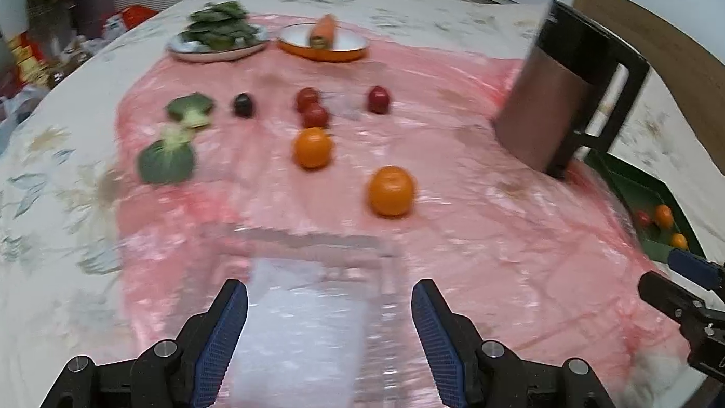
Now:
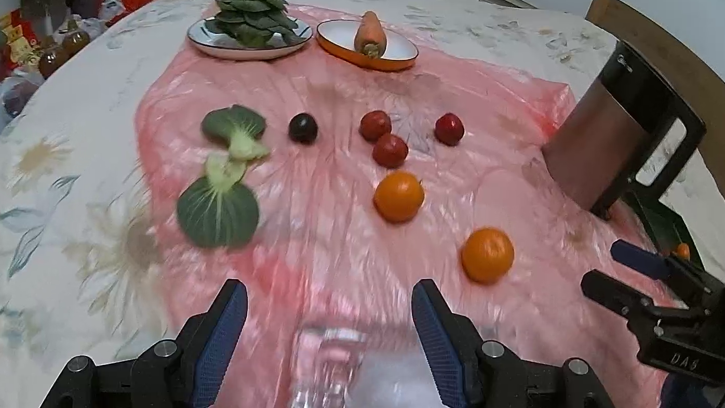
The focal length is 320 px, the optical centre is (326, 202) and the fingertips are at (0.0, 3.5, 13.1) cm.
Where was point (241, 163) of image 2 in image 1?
[190, 130]
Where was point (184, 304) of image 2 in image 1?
[131, 220]
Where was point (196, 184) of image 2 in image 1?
[153, 145]
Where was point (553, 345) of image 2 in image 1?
[463, 275]
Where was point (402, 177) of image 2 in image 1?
[312, 132]
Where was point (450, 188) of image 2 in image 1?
[366, 143]
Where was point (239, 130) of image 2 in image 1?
[192, 108]
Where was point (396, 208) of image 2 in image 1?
[307, 157]
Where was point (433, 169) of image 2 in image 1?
[354, 130]
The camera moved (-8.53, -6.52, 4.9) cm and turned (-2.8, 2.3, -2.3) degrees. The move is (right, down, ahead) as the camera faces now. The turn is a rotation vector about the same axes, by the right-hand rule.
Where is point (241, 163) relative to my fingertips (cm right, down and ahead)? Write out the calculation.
Match in image 1: (190, 130)
Lens distortion: too large to triangulate
Depth by eye ≈ 25.5 cm
Right of the camera ≈ -7.0 cm
Down from the camera ≈ -3.2 cm
From the fingertips = (right, down, depth) − fingertips = (-7.0, -3.2, 25.5) − (0.0, 3.5, 13.1) = (-7.0, -6.7, 12.4) cm
Would closing now pinch that exact spot? no
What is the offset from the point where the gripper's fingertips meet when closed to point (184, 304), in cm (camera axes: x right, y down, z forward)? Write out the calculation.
Match in image 1: (131, 220)
Lens distortion: too large to triangulate
Depth by eye ≈ 17.7 cm
Right of the camera ≈ -8.8 cm
Down from the camera ≈ 6.3 cm
From the fingertips = (right, down, depth) − fingertips = (-8.8, 6.3, 17.7) − (0.0, 3.5, 13.1) = (-8.8, 2.8, 4.6) cm
Would closing now pinch that exact spot? no
